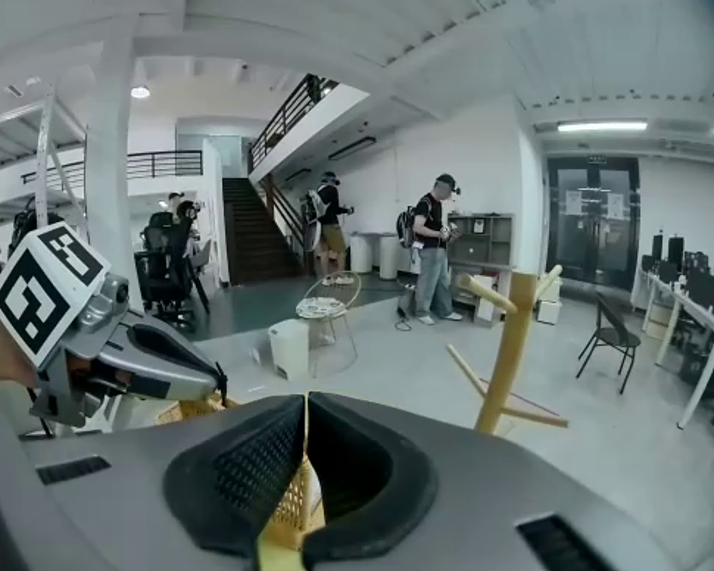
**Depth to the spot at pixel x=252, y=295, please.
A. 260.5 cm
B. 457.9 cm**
A

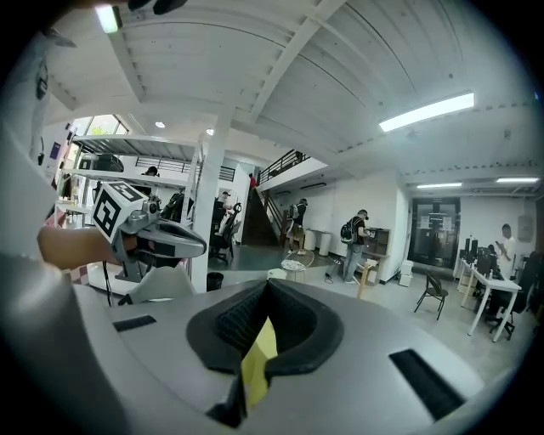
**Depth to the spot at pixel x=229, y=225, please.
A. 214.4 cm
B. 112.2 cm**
A

